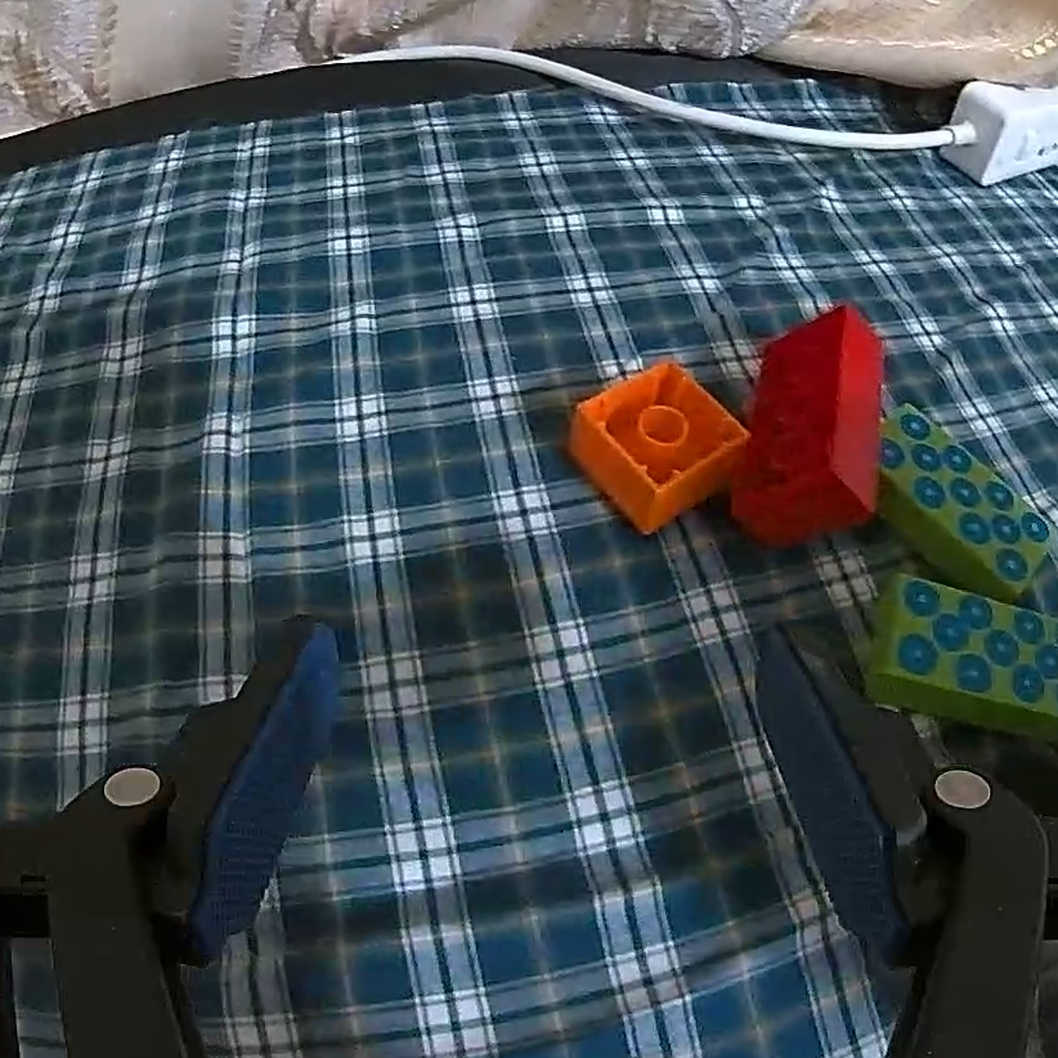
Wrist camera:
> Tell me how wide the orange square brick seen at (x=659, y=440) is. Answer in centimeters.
4 cm
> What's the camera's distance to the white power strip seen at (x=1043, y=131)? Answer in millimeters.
325 mm
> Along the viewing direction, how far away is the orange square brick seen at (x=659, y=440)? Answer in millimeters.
198 mm
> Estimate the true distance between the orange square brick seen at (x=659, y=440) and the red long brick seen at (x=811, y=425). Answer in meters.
0.04 m
